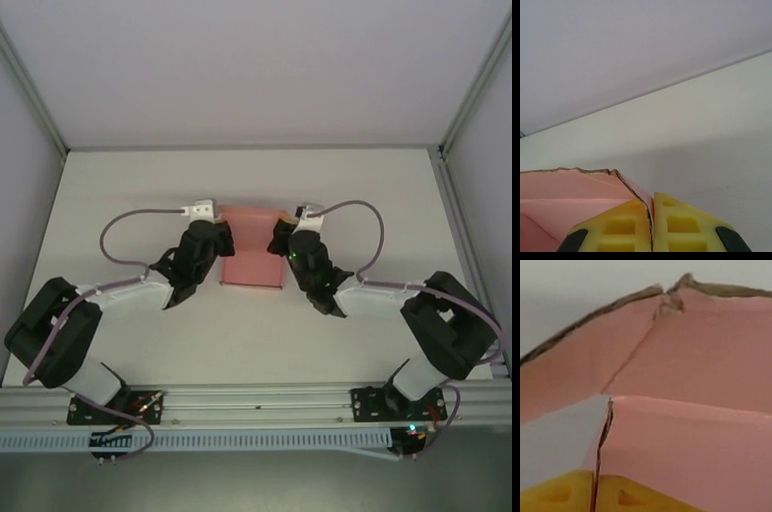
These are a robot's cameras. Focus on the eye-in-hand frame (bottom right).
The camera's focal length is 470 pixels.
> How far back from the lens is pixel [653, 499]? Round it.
0.08 metres.
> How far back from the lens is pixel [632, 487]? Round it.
0.09 metres.
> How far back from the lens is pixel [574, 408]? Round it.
0.27 metres.
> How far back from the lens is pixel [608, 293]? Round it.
0.33 metres.
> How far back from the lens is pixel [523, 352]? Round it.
0.27 metres.
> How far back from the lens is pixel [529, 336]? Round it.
0.28 metres.
